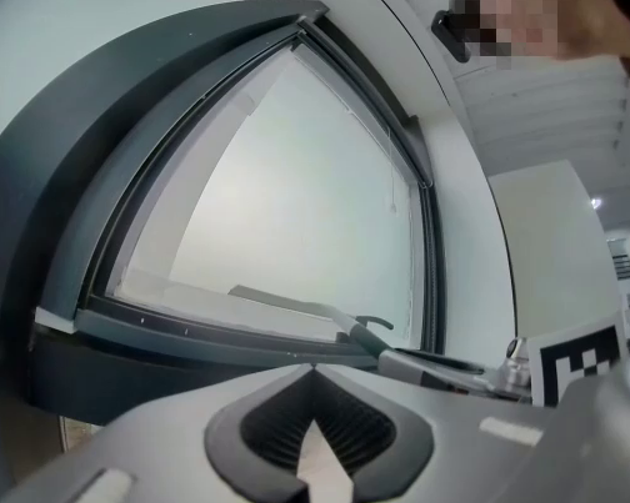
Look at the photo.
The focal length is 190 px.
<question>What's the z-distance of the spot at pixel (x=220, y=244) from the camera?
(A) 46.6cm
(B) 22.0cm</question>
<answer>(B) 22.0cm</answer>
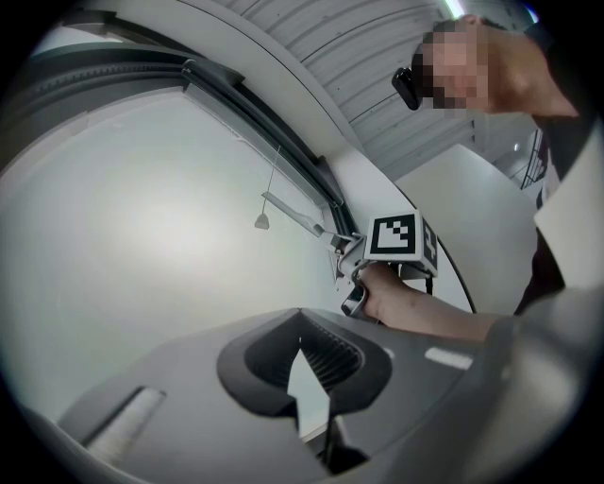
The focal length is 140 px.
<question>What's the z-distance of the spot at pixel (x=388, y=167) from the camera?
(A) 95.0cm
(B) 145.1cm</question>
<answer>(B) 145.1cm</answer>
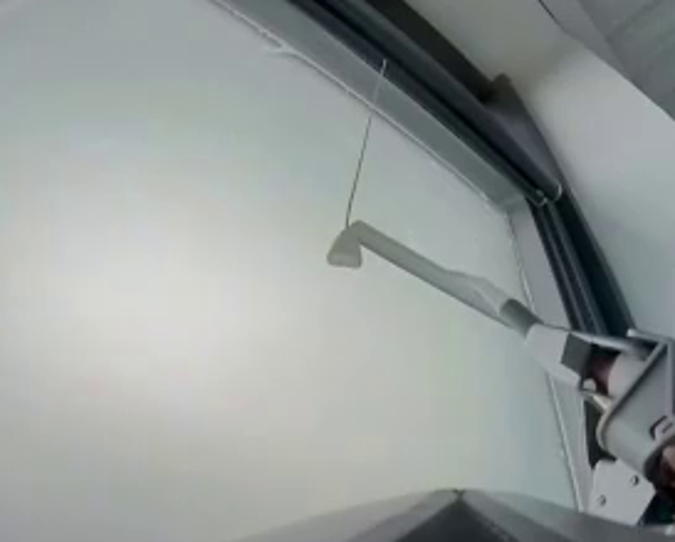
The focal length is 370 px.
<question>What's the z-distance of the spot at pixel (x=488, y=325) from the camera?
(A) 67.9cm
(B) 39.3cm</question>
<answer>(B) 39.3cm</answer>
